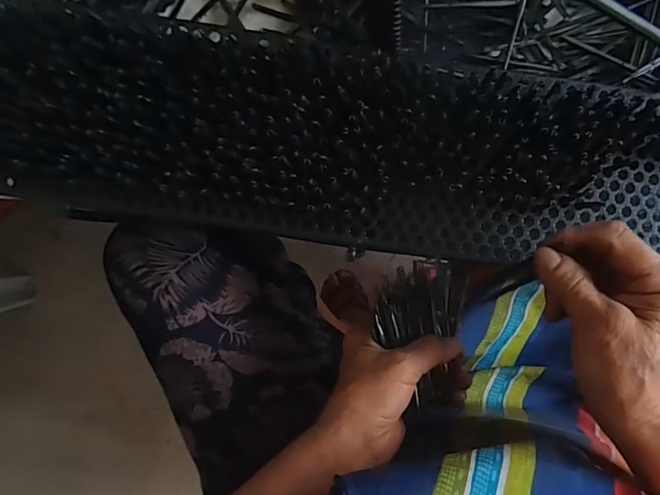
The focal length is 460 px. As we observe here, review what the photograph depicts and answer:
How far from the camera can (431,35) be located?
400 millimetres

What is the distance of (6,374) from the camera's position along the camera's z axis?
4.063 feet

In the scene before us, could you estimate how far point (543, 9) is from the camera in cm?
38.6

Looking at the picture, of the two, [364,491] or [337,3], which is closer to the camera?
[364,491]

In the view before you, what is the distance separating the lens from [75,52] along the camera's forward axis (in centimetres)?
34.0

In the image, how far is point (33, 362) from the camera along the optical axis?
125.5 centimetres

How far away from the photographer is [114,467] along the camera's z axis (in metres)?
1.273

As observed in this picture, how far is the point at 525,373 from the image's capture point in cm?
38.8

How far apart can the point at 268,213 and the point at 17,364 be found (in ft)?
3.858

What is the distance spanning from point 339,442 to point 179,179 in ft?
0.655

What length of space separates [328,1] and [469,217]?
21.1cm

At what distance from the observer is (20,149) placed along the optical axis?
348mm

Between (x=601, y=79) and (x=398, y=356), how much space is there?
0.961 feet

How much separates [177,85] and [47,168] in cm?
10.4

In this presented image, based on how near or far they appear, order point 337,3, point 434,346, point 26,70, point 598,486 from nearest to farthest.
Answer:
point 598,486
point 434,346
point 26,70
point 337,3

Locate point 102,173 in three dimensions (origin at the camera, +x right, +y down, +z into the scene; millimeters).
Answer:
(-144, -47, 341)

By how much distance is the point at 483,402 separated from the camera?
1.283ft

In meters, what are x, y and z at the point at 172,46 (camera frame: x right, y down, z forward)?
(-0.097, -0.128, 0.333)

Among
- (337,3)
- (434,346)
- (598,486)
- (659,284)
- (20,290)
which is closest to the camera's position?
(659,284)

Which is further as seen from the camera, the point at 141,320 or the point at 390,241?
the point at 141,320

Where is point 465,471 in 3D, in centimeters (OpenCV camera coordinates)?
(7.4, 12.2, 23.5)

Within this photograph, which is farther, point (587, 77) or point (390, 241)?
point (587, 77)

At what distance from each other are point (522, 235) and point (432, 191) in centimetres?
7.3
